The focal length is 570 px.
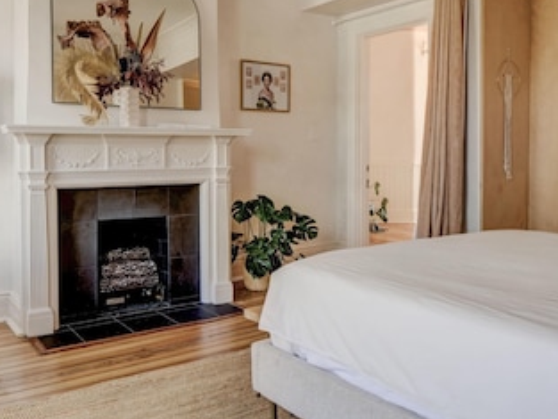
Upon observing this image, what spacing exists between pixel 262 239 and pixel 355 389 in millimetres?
2857

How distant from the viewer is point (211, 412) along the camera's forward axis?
2655mm

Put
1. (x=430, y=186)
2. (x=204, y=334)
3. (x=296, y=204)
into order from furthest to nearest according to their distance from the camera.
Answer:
(x=296, y=204) → (x=430, y=186) → (x=204, y=334)

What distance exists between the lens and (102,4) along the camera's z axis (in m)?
3.91

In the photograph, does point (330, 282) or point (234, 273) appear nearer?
point (330, 282)

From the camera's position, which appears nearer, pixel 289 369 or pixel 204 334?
pixel 289 369

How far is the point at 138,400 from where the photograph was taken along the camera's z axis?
279cm

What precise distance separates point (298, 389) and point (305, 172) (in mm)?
3542

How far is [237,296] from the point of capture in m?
4.73

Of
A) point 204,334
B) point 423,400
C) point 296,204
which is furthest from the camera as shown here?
point 296,204

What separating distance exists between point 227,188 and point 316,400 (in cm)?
266

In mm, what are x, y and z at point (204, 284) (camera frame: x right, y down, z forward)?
(-600, 585, 4527)

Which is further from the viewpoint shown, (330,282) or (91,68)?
(91,68)

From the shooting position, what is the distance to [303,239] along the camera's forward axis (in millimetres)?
4991

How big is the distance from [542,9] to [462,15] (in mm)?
907

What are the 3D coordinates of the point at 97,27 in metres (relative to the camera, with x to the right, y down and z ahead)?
(-1.29, -1.29, 3.90)

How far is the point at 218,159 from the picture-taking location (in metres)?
4.47

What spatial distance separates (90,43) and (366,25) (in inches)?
106

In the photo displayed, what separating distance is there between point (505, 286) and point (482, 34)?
3013 mm

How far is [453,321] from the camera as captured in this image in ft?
5.35

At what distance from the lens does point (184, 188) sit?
4479mm

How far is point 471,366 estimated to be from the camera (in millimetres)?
1559

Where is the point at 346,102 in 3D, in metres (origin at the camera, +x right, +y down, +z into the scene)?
(0.67, -1.08, 5.62)
